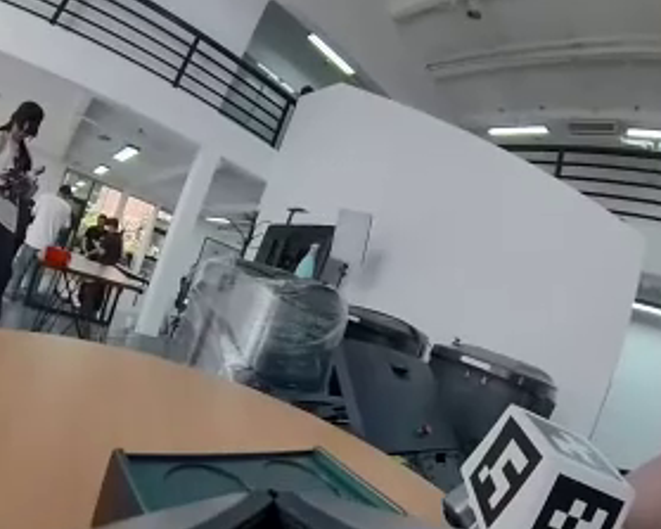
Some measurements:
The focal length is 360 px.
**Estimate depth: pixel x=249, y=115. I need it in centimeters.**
412.0

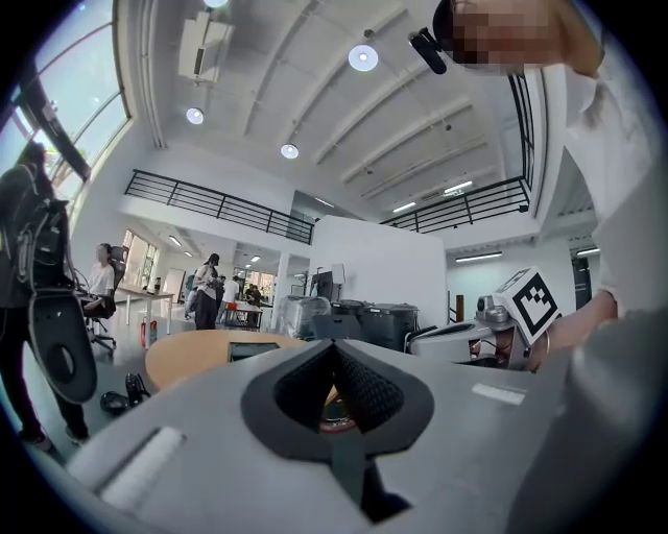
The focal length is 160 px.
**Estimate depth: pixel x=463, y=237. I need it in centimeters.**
298.1

